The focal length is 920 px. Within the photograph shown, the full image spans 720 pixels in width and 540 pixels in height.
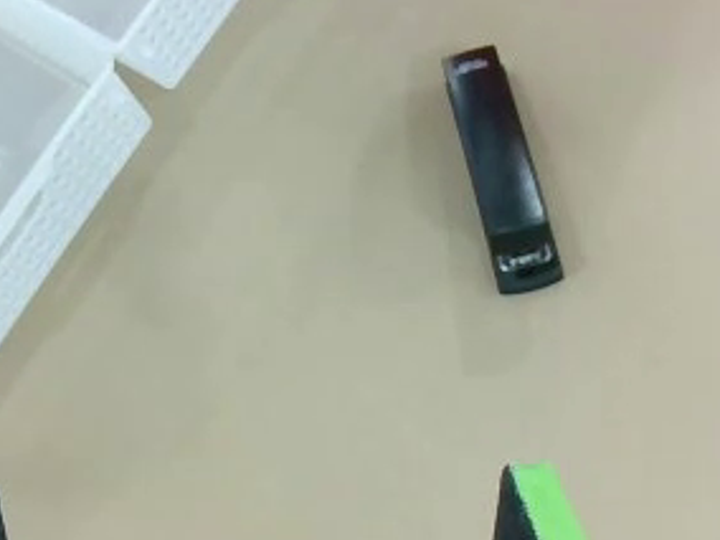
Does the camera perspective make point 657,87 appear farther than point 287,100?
No

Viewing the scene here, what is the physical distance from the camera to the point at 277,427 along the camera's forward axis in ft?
1.50

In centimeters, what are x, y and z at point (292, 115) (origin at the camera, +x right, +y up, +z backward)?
(-3.6, 8.5, -50.5)

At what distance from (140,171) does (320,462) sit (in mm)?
199

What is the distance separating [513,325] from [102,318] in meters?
0.23

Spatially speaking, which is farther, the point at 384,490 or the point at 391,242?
the point at 391,242

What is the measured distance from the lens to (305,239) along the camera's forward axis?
0.48 m

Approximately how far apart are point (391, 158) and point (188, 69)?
0.460 feet

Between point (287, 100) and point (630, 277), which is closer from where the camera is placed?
point (630, 277)

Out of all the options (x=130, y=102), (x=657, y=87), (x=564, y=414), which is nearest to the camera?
(x=564, y=414)

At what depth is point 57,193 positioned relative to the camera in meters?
0.48

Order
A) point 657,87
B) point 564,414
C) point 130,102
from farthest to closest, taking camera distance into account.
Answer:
point 130,102 > point 657,87 > point 564,414

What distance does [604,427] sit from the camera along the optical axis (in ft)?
1.38

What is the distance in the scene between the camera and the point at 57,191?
47.6 cm

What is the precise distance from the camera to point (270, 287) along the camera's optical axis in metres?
0.48

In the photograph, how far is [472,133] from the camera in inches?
17.07

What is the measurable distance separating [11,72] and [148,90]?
10.9 cm

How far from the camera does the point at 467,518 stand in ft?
1.39

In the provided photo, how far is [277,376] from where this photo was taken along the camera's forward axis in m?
0.47

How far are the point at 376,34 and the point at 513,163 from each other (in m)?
0.13

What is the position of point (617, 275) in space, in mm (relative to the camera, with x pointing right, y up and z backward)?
(125, -3, -438)

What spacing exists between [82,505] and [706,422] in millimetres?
322

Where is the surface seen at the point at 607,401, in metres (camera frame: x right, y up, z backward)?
(0.117, -0.062, -0.424)
